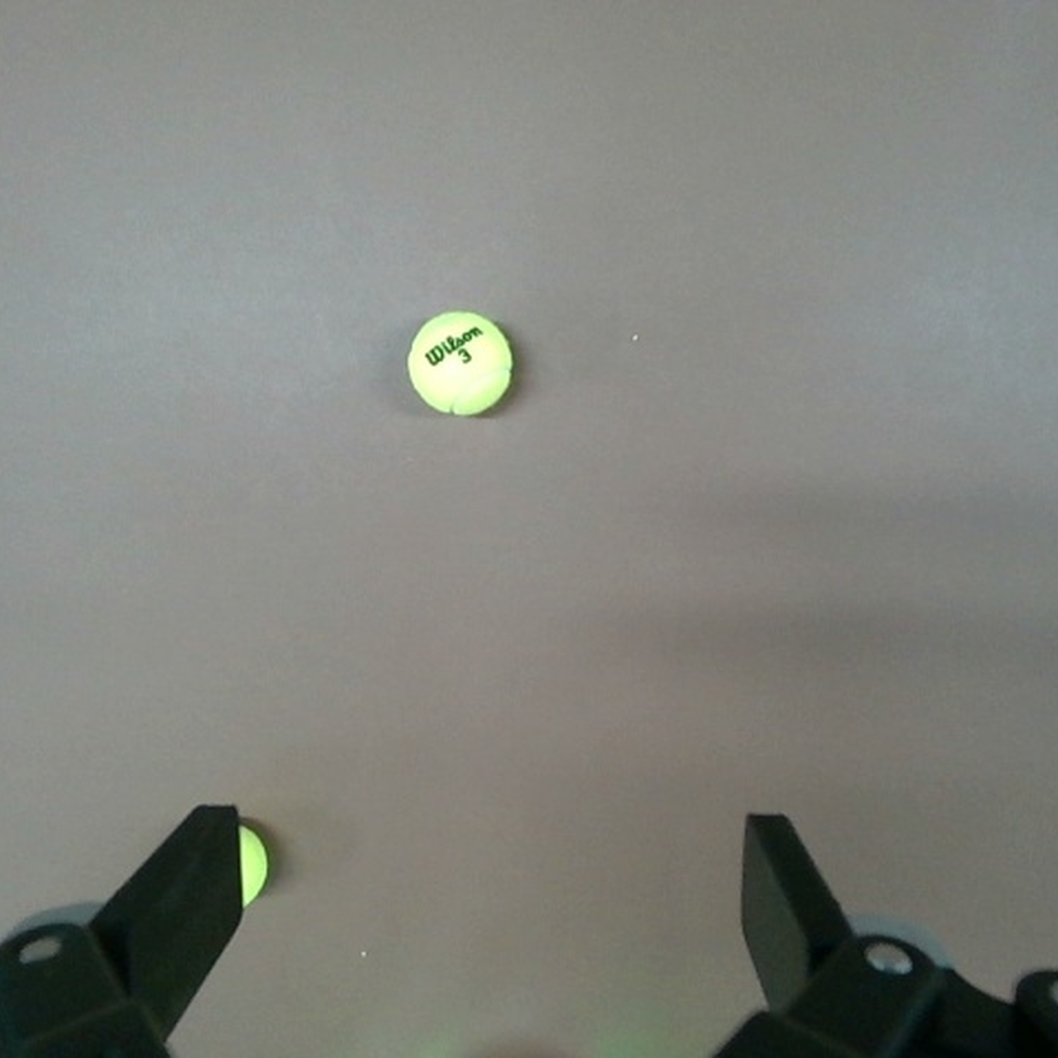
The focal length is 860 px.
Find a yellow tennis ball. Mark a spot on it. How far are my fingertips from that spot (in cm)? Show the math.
Where the fingertips would meet: at (493, 861), depth ≈ 16.4 cm
Yellow tennis ball: at (459, 362), depth ≈ 55.2 cm
Ahead = object depth - fingertip depth = 55.2 - 16.4 = 38.8 cm
Right of the fingertips ≈ -4.6 cm
Down from the fingertips ≈ -17.6 cm
Straight-line distance = sqrt(ahead^2 + right^2 + down^2) = sqrt(38.8^2 + (-4.6)^2 + (-17.6)^2) = 42.9 cm
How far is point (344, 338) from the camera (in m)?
0.609
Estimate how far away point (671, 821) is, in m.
0.666
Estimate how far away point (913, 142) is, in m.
0.582
